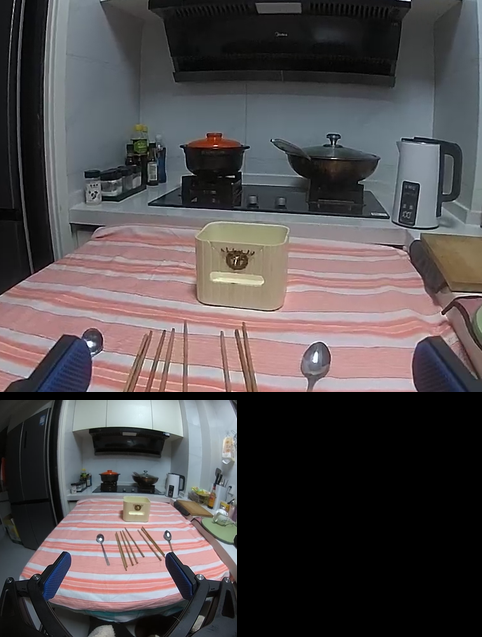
| true distance point (442, 167) to point (469, 169) (cm) | 19.0 |
| depth offset point (242, 116) relative to point (55, 155) (cm) | 51.6 |
| true distance point (55, 155) to point (384, 163) (cm) | 124.1 |
| point (442, 167) distance from viewpoint (cm) | 96.1 |
| extra depth of point (384, 163) over point (16, 29) (cm) | 48.7 |
| direct distance point (84, 196)–point (242, 116) (cm) | 72.7 |
